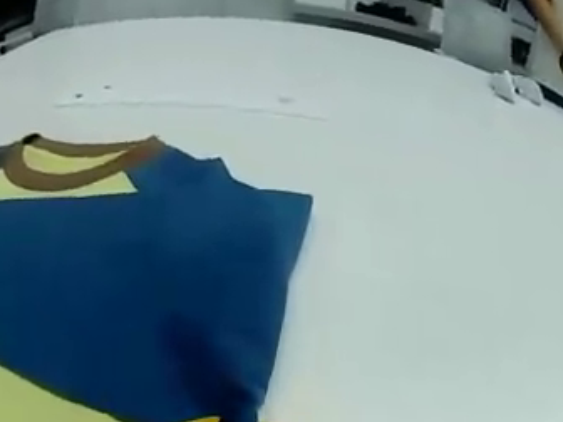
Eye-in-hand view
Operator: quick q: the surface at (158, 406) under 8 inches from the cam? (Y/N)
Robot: Y
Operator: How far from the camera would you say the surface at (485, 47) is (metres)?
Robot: Maybe 1.405 metres.
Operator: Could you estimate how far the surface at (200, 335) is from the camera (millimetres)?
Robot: Its depth is about 129 millimetres.
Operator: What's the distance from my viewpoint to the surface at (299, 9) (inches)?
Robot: The surface at (299, 9) sits about 64.8 inches away.
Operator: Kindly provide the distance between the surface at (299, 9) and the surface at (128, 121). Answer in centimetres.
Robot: 169.3 centimetres
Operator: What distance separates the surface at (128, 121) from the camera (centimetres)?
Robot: That's 29.2 centimetres.
